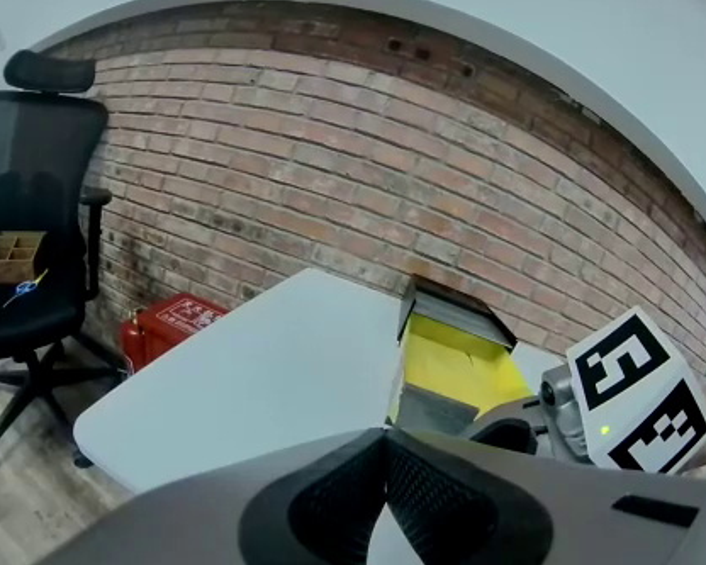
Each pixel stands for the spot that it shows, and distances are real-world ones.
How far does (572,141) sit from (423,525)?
86.3cm

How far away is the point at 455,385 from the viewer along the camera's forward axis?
12.85 inches

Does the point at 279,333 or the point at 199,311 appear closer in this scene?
the point at 279,333

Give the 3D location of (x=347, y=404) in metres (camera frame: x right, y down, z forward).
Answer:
(-0.008, 0.127, 0.249)

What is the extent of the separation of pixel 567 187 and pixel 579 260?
0.211 m

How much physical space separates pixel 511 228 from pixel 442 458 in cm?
68.1

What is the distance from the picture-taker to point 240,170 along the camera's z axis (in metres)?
0.669

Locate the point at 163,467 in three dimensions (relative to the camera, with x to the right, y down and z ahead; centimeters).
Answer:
(-13.1, 12.0, 12.8)

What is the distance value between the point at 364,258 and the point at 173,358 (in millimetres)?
509

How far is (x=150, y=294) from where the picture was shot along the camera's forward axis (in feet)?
2.665

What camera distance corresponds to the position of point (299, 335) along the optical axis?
35.0 centimetres

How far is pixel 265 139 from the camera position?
0.641m

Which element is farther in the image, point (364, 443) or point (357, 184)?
point (357, 184)

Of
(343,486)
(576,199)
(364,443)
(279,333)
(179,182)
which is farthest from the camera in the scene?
(179,182)

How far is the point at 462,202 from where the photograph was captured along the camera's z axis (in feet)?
1.975

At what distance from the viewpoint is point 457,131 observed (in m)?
0.566

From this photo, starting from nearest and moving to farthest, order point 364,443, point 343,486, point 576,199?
point 343,486, point 364,443, point 576,199

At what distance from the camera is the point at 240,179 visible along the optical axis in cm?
67.3

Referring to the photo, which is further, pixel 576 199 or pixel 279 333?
pixel 576 199

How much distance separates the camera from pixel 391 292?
0.679 meters

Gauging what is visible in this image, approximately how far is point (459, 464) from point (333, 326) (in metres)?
0.354

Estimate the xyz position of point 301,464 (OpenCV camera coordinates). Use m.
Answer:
(-0.017, 0.056, 0.069)

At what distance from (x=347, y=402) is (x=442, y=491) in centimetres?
20.6
